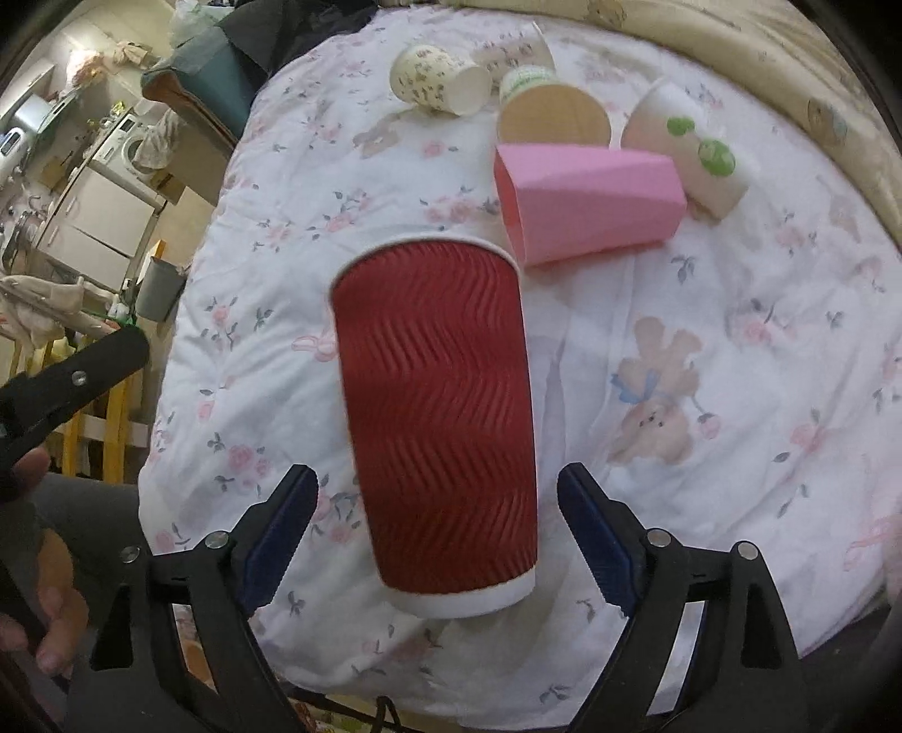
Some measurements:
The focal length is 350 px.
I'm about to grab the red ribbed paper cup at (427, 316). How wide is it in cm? approx. 6.5cm
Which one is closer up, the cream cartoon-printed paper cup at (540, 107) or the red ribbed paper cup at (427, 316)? the red ribbed paper cup
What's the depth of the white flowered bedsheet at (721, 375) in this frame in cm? approx. 13.1cm
